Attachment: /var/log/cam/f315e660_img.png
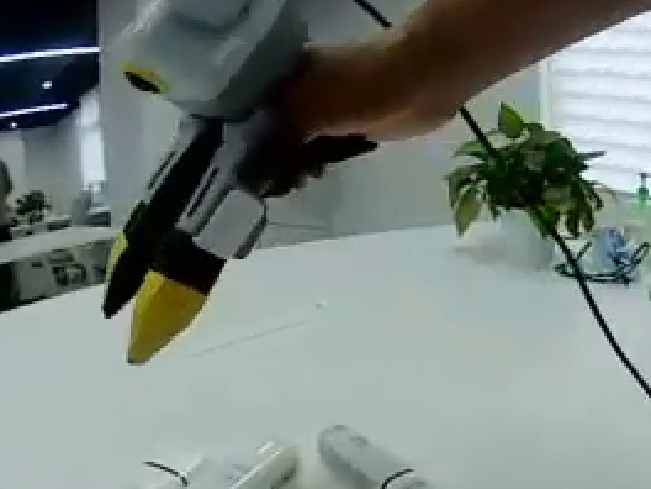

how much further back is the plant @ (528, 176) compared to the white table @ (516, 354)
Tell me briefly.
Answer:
Looks like 51.3 centimetres.
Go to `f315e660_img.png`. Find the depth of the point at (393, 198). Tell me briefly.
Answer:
The camera is 324.8 centimetres from the point at (393, 198).
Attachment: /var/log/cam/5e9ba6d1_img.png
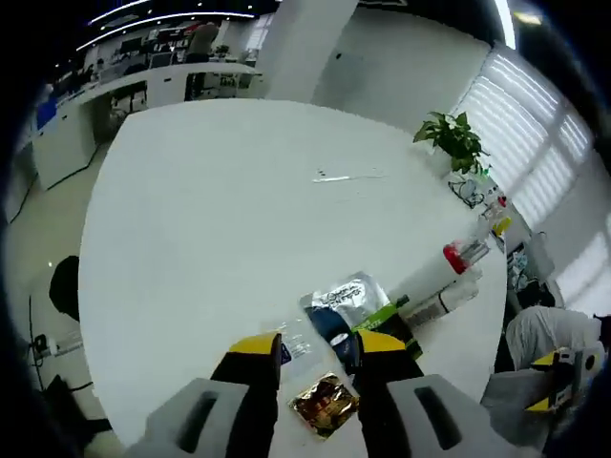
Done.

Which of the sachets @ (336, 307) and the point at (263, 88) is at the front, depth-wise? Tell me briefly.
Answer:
The sachets @ (336, 307).
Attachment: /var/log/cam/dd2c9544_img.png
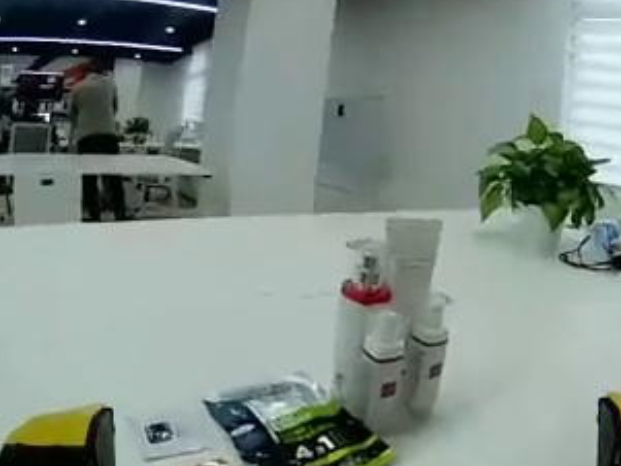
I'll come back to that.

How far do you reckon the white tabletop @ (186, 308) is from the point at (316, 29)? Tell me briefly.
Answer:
It's about 288.1 centimetres.
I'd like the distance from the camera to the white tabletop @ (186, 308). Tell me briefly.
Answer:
I'd estimate 60.0 centimetres.
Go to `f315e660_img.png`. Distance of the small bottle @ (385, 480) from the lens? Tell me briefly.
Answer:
It's roughly 30.7 centimetres from the lens.
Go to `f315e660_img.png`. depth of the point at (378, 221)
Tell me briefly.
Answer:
Estimated at 334.9 centimetres.
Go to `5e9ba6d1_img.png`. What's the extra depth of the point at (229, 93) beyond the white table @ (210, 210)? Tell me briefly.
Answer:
The gap is 243.9 centimetres.
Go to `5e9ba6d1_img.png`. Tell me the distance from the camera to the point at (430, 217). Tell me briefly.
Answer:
I'd say 49.9 centimetres.
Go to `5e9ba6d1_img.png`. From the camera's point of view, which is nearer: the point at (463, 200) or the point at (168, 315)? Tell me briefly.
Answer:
Pretty sure it's the point at (168, 315).
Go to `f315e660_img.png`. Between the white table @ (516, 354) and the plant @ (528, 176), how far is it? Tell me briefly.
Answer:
Estimated: 62.8 centimetres.
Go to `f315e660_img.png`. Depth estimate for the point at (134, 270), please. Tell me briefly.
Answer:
Roughly 28.5 centimetres from the viewpoint.
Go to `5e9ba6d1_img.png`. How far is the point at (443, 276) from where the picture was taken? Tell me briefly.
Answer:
I'd estimate 18.7 centimetres.
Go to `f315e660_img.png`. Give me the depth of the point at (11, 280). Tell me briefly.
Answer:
The depth is 365.0 centimetres.
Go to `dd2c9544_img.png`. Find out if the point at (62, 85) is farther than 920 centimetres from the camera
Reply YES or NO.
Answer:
NO
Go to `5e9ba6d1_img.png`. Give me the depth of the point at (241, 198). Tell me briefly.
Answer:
Maybe 30.0 centimetres.
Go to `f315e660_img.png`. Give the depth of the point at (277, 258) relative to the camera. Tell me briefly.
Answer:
Around 126.8 centimetres.
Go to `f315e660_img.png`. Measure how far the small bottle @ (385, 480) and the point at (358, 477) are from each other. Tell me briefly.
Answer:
I'd say 2.5 centimetres.
